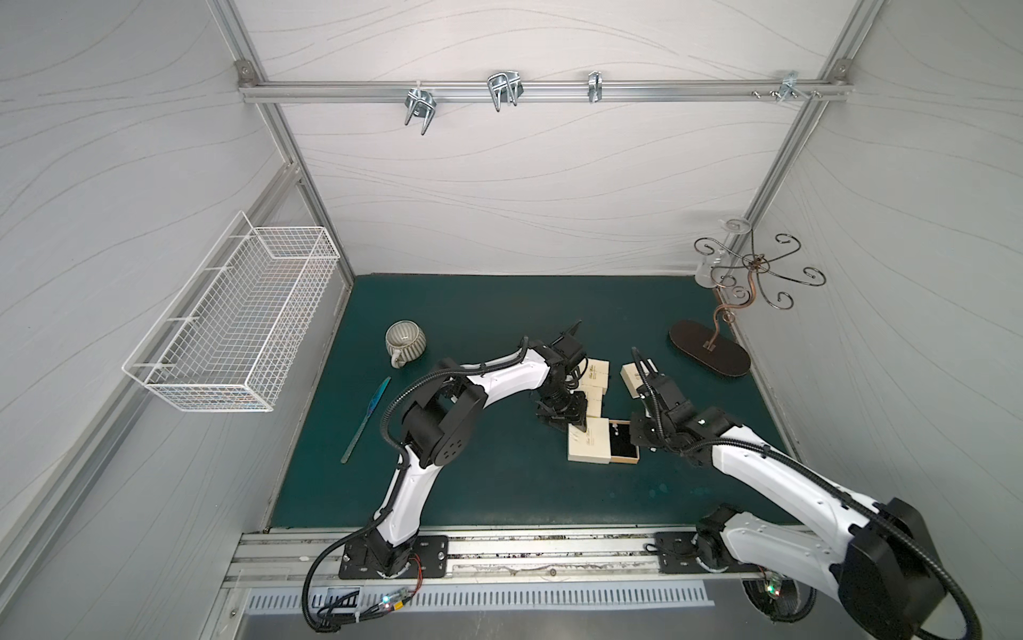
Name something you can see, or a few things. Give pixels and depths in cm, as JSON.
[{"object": "metal jewelry tree stand", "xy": [742, 266], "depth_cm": 82.4}, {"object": "grey ribbed ceramic mug", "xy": [405, 338], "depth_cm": 107.4}]
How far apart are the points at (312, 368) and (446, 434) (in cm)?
67.2
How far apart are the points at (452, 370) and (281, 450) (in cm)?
59.5
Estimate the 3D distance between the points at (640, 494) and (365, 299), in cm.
92.4
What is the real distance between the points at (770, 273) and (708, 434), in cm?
42.6
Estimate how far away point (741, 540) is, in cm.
60.9
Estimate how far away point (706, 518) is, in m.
0.69
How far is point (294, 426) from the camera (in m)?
0.97
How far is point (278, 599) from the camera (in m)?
0.71
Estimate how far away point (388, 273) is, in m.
1.26
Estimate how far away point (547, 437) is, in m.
0.88
